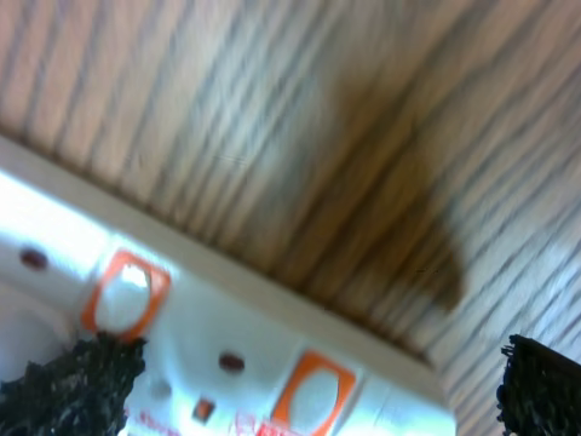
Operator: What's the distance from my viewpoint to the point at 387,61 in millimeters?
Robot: 97 mm
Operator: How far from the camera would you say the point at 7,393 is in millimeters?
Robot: 67 mm
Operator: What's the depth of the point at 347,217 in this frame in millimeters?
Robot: 110 mm
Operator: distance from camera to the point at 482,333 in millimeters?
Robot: 114 mm
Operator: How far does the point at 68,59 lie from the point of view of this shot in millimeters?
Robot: 109 mm
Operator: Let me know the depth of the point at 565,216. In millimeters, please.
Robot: 101 mm
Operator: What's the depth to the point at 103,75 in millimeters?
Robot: 109 mm
